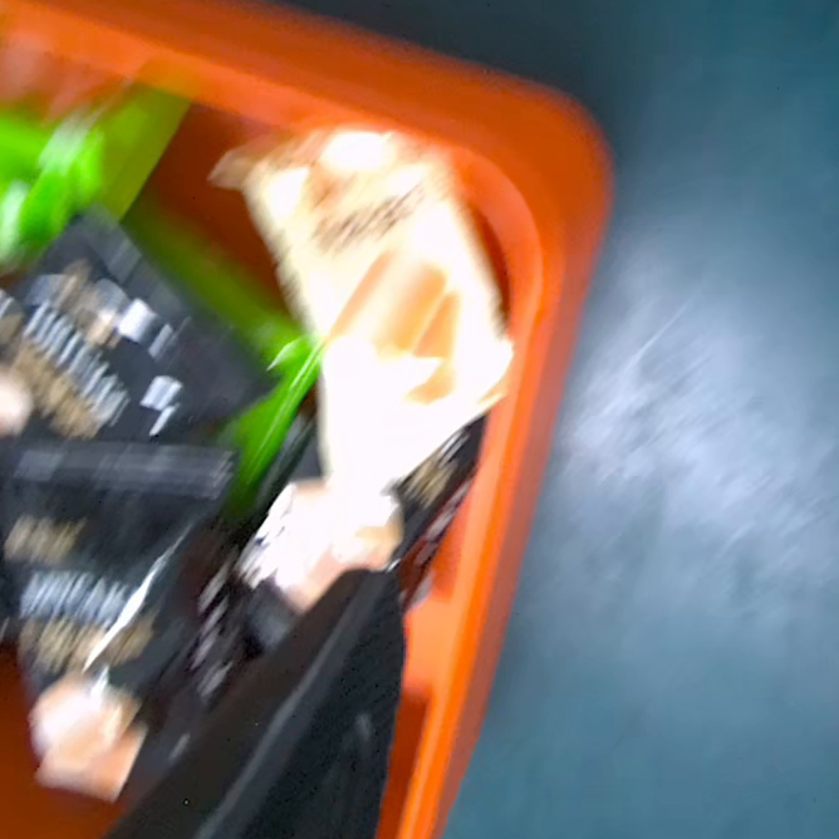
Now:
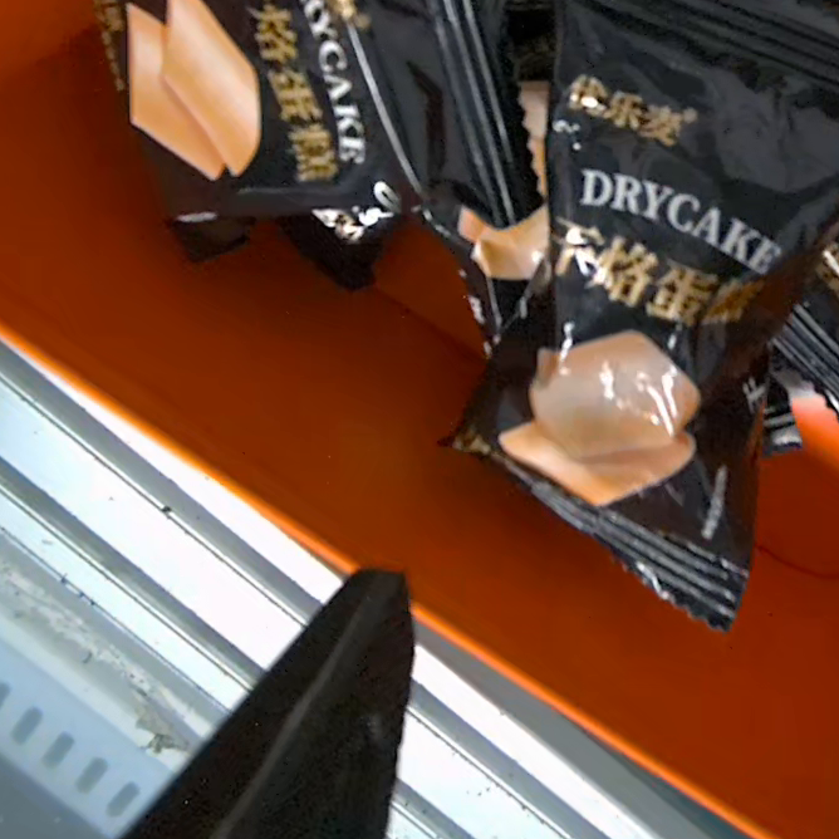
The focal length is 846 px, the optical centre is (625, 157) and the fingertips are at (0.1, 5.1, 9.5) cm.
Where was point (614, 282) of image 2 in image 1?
[54, 643]
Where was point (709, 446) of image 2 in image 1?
[160, 727]
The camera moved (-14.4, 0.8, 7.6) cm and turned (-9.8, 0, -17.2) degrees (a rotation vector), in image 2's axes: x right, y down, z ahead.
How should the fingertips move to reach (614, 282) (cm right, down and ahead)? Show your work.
Match in image 1: (54, 643)
Lens distortion: small
With the camera's turn undone = (54, 643) rotated by (9.8, 0, 17.2) degrees = (-2, 295)
Shift in x = -2 - 614 = -616 px
Pixels from centre = -2 - 625 = -627 px
Depth = (focal length * move right - pixels from centre * move ahead) / shift = (846 * (-14.4) - (-627) * 7.6) / (-616) = (-12182.4 - (-4765.2)) / (-616) = -7417.2 / (-616) = 12.0 cm
Right of the camera = (x - centre x) * depth / focal length = (614 - 625) * 12.0 / 846 = -0.2 cm
Down from the camera = (y - centre y) * depth / focal length = (282 - 157) * 12.0 / 846 = 1.8 cm
Offset = (right, down, depth) - fingertips = (-0.2, 1.8, 12.0) - (0.1, 5.1, 9.5) = (-0.3, -3.3, 2.5) cm
Between the fingers? no
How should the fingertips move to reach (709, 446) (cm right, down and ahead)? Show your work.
Match in image 1: (160, 727)
Lens distortion: small
With the camera's turn undone = (160, 727) rotated by (9.8, 0, 17.2) degrees = (81, 395)
Shift in x = 81 - 709 = -628 px
Pixels from centre = 81 - 625 = -544 px
Depth = (focal length * move right - pixels from centre * move ahead) / shift = (846 * (-14.4) - (-544) * 7.6) / (-628) = (-12182.4 - (-4134.4)) / (-628) = -8048 / (-628) = 12.8 cm
Right of the camera: about 1.3 cm
Down from the camera: about 4.1 cm
Offset = (right, down, depth) - fingertips = (1.3, 4.1, 12.8) - (0.1, 5.1, 9.5) = (1.2, -1.0, 3.3) cm
Between the fingers? no
